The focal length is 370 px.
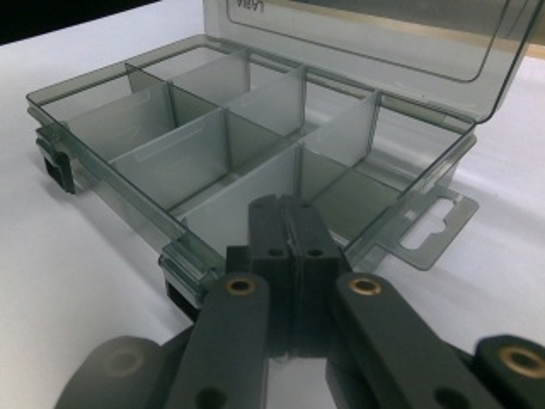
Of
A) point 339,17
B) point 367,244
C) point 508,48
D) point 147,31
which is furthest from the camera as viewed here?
point 147,31

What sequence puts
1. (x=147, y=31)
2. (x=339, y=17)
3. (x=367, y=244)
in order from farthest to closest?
(x=147, y=31) → (x=339, y=17) → (x=367, y=244)

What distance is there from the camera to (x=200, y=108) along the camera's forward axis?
7.68 inches

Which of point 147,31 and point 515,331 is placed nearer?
point 515,331

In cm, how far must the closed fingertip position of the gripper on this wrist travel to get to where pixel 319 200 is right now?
5.6

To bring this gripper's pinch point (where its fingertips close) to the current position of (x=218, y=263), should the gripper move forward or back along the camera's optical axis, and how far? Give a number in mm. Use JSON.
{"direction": "back", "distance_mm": 18}

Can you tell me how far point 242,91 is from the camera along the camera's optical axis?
25.3cm

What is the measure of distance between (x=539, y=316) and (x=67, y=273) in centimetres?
19.0

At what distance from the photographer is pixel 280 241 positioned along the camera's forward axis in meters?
0.09

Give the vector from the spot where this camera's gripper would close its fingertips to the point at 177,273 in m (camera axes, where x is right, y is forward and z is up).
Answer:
(-0.033, 0.010, -0.017)

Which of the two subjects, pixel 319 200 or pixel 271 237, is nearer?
pixel 271 237

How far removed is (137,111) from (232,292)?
0.17 m

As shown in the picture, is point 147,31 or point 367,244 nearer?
point 367,244

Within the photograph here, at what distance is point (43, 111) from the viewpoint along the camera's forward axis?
180 millimetres

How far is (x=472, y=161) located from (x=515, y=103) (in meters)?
0.08

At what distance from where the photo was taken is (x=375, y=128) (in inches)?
8.04

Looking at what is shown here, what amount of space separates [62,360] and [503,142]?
0.832ft

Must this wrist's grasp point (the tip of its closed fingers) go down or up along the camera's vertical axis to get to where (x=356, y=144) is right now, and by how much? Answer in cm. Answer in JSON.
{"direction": "up", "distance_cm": 3.8}

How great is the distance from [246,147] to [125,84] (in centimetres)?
10.7

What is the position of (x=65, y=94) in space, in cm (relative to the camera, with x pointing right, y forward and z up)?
(-12.2, 21.0, 6.5)

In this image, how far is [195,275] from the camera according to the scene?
0.12 m

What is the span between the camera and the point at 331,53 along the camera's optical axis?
20.5 centimetres

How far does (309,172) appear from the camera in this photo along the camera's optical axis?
161 mm

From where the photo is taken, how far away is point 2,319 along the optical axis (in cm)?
14.1

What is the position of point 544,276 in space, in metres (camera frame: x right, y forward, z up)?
(0.110, 0.157, -0.029)

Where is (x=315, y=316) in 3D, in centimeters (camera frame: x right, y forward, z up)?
(0.9, 7.9, -2.4)

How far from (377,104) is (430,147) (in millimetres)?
34
